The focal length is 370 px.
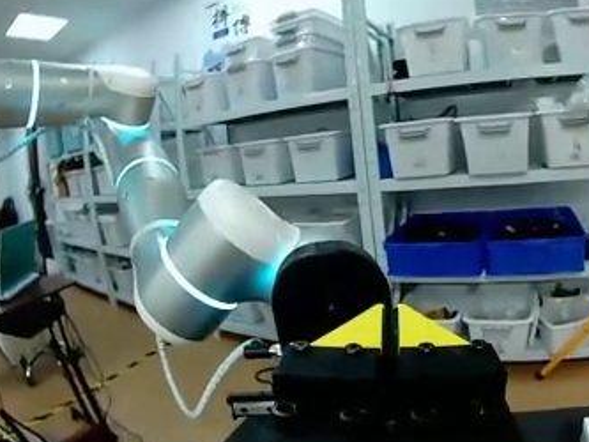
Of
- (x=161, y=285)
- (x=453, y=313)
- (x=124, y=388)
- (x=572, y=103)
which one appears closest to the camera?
(x=161, y=285)

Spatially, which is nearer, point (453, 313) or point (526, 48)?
point (526, 48)

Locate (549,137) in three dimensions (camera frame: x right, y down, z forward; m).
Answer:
(0.927, -0.299, 1.116)

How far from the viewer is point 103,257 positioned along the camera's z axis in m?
3.01

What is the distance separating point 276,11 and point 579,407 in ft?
8.45

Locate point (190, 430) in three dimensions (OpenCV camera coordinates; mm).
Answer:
(-537, 956, 1485)

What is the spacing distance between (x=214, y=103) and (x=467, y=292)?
5.502ft

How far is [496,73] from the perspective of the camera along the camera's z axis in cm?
119.5

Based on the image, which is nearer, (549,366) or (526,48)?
(526,48)

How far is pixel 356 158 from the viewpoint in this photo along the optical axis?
1.59m

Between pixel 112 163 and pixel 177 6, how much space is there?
2.91m

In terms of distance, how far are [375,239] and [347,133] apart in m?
0.52

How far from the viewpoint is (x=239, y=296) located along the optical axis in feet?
1.18

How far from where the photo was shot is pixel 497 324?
4.360 feet

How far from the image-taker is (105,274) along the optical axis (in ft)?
9.99

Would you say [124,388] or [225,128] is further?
[225,128]

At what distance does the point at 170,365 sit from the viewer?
2.08m

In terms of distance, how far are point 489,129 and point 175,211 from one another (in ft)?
3.88

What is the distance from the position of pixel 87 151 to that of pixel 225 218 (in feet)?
10.17

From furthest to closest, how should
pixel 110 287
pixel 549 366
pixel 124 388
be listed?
1. pixel 110 287
2. pixel 124 388
3. pixel 549 366

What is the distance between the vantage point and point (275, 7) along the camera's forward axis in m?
2.25

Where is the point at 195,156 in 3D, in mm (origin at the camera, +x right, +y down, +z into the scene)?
(-692, -417, 2480)

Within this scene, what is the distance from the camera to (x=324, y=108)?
6.858ft
